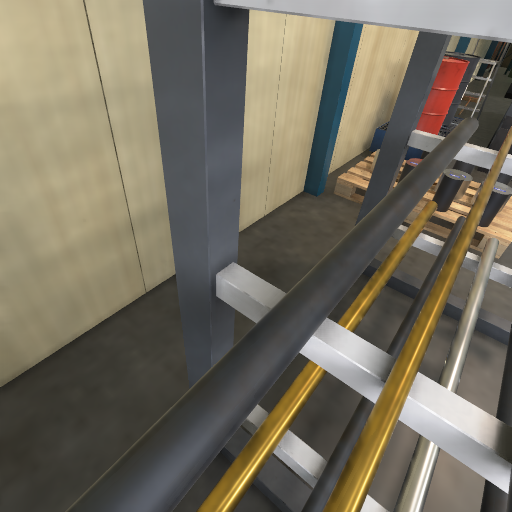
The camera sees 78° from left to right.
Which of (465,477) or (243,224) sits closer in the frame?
(465,477)

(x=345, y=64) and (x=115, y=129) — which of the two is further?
(x=345, y=64)

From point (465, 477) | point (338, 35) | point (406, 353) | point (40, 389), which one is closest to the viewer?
point (406, 353)

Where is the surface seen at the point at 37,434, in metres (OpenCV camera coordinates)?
(-0.742, 0.606, 1.071)

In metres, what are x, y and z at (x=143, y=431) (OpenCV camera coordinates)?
(-0.393, 0.613, 1.102)

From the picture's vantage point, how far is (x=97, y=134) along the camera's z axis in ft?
3.440

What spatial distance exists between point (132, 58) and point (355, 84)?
1971 millimetres

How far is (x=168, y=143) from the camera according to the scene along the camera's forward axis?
0.464 meters

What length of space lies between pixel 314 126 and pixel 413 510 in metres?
2.134

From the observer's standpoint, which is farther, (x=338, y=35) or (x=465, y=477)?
(x=338, y=35)

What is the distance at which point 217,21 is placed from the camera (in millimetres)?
348

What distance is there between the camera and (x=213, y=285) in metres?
0.596

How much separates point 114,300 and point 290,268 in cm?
93.6

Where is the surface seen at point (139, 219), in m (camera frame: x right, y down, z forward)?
(-0.498, -0.156, 1.349)

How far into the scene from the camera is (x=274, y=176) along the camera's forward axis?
6.867 ft

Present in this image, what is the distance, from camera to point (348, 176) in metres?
2.500

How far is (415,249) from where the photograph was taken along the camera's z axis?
6.745ft

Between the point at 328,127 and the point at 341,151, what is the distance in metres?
0.721

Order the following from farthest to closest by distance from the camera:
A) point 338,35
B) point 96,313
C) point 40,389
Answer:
point 338,35, point 96,313, point 40,389

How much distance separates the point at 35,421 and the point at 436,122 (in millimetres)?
3464

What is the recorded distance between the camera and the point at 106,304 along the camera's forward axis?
1.416 meters

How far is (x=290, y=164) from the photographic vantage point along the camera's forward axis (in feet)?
7.200

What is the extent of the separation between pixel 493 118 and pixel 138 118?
573.1cm
